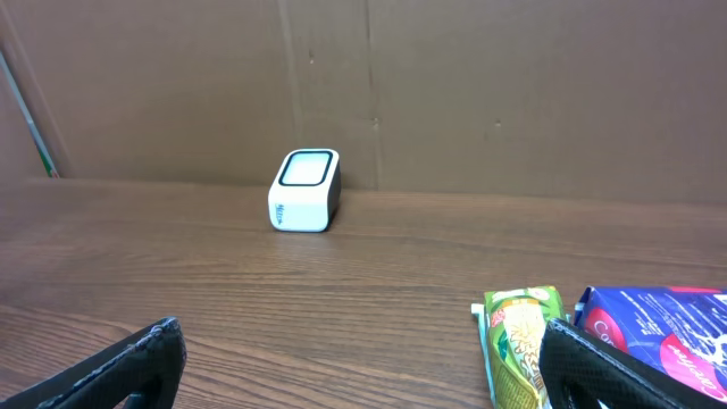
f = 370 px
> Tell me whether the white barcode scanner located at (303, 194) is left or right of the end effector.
left
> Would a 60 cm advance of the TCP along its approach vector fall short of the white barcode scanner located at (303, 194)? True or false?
false
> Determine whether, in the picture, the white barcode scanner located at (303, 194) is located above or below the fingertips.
above
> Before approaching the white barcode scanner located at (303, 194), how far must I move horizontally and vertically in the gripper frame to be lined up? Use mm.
83 mm to the left, 136 mm down
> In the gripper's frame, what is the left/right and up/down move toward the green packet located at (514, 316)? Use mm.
105 mm to the right, 105 mm down
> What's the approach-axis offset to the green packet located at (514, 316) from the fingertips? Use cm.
12.7 cm
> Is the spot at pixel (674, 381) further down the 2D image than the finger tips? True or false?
true
